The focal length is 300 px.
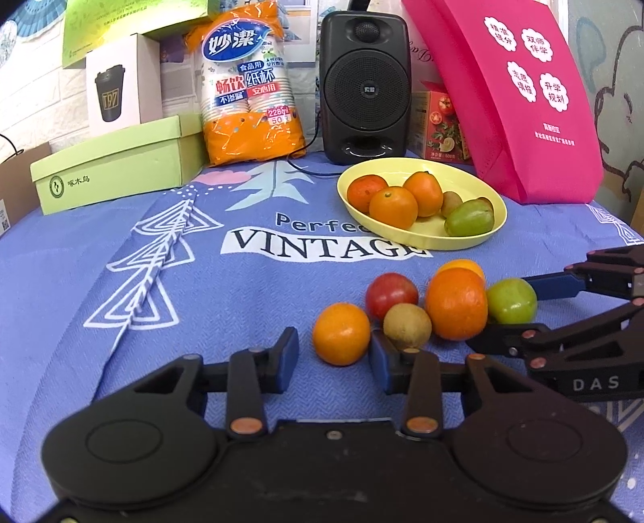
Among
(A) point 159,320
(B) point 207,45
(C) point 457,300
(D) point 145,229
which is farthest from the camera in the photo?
(B) point 207,45

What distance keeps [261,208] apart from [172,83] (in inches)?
15.00

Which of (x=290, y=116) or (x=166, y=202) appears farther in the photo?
(x=290, y=116)

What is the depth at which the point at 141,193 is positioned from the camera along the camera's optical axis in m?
0.375

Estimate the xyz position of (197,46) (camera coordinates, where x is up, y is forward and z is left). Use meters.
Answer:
(0.361, 0.359, 0.223)

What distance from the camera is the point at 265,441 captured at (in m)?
0.056

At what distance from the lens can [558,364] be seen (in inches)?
3.91

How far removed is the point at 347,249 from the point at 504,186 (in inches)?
10.98

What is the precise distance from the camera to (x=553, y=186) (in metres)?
0.371

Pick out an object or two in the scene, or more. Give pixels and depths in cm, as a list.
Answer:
- blue cloth (121, 248): 25.3 cm

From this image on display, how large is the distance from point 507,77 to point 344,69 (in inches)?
10.19

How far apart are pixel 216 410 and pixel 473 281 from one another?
0.495ft

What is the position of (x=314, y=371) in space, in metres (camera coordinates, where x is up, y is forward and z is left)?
(-0.059, 0.161, 0.010)

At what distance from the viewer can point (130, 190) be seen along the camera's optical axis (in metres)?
0.365

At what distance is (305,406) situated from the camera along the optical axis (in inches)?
5.63

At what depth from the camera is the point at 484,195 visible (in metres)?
0.360

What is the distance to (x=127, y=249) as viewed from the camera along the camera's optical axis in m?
0.253

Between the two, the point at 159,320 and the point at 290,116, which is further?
the point at 290,116
